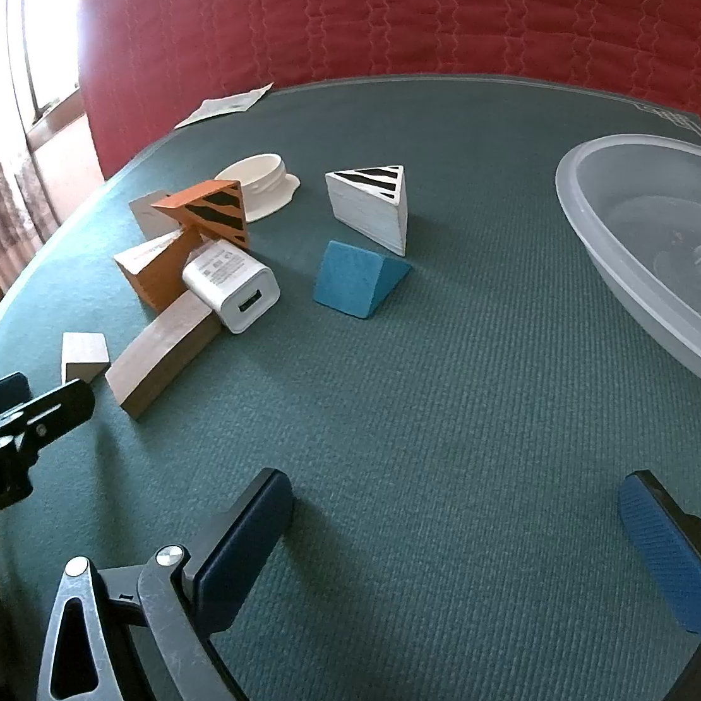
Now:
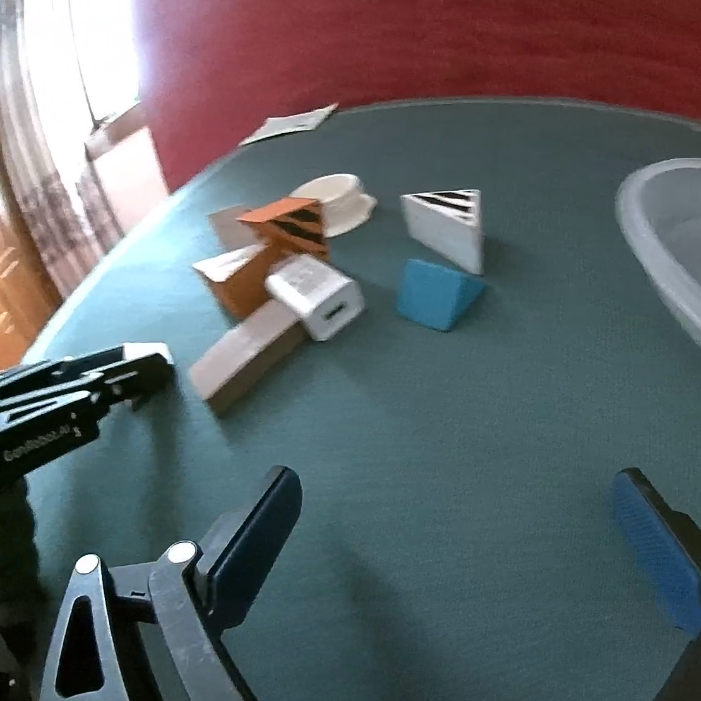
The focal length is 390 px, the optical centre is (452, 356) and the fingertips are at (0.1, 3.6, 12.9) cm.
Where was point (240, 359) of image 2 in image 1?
[154, 356]
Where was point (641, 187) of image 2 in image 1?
[581, 164]
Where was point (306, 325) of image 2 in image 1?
[220, 317]
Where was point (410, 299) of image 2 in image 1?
[328, 284]
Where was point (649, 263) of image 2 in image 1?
[591, 242]
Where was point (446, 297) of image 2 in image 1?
[366, 281]
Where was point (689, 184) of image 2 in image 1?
[632, 161]
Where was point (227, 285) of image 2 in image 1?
[142, 277]
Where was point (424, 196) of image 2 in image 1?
[347, 174]
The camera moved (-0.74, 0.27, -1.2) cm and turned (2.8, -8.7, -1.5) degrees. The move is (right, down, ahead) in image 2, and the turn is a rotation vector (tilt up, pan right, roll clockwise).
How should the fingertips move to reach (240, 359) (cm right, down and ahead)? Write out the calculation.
Same point in image 1: (154, 356)
Lens distortion: too large to triangulate
Depth by eye ≈ 15.4 cm
Right of the camera ≈ -9.4 cm
Down from the camera ≈ 0.1 cm
Offset = (right, down, depth) - fingertips = (-9.4, 0.1, 15.4) - (0.1, 3.6, 12.9) = (-9.5, -3.5, 2.5) cm
Is that point where the fingertips would close? no
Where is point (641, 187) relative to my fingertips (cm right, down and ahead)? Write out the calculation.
Same point in image 1: (581, 164)
Lens distortion: too large to triangulate
Depth by eye ≈ 17.4 cm
Right of the camera ≈ 9.9 cm
Down from the camera ≈ -8.9 cm
Offset = (right, down, depth) - fingertips = (9.9, -8.9, 17.4) - (0.1, 3.6, 12.9) = (9.8, -12.5, 4.5) cm
Is that point where the fingertips would close? no
